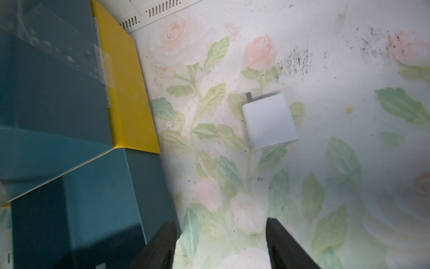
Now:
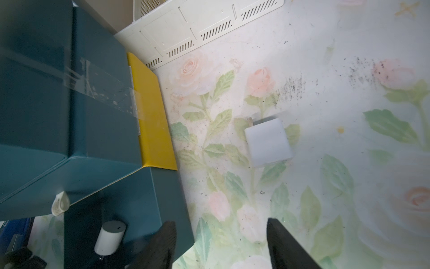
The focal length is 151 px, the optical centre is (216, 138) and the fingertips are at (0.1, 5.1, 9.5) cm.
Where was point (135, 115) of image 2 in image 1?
[102, 81]
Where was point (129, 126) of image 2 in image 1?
[93, 95]
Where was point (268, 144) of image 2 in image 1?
[270, 124]
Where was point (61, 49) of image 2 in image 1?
out of view
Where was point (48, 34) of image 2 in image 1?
out of view
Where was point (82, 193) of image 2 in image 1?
[28, 181]
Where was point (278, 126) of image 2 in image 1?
[282, 102]
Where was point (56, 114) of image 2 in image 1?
out of view
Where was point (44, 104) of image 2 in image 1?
out of view
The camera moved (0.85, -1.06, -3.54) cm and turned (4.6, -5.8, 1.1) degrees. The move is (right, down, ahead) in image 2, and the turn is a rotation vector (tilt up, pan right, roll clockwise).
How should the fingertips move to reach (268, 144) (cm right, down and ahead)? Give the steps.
Match in image 1: (270, 124)
Lens distortion: small
Without the rotation = (270, 124) rotated by (-4.6, 5.8, -1.1) degrees = (287, 135)
Shift in x = 287 - 268 = 19 px
Pixels from centre = 287 - 216 = 71 px
Depth = (focal length * move right - pixels from centre * move ahead) / shift = (151 * 0.85 - 71 * (-3.54)) / 19 = (128.35 - (-251.34)) / 19 = 379.69 / 19 = 20.0 cm
Right of the camera = (x - centre x) * depth / focal length = (268 - 216) * 20.0 / 151 = 6.9 cm
Down from the camera = (y - centre y) * depth / focal length = (144 - 138) * 20.0 / 151 = 0.8 cm
From the fingertips = (right, down, depth) - fingertips = (6.9, 0.8, 20.0) - (0.1, 5.1, 9.5) = (6.8, -4.3, 10.5) cm
Would closing now pinch that exact spot? no
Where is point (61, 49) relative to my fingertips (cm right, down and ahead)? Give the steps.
Match in image 1: out of view, so can't triangulate
Estimated depth: about 14.8 cm
Right of the camera: about -15.2 cm
Down from the camera: about -8.1 cm
From the fingertips = (right, down, depth) - fingertips = (-15.2, -8.1, 14.8) - (0.1, 5.1, 9.5) = (-15.3, -13.2, 5.3) cm
Would closing now pinch that exact spot? no
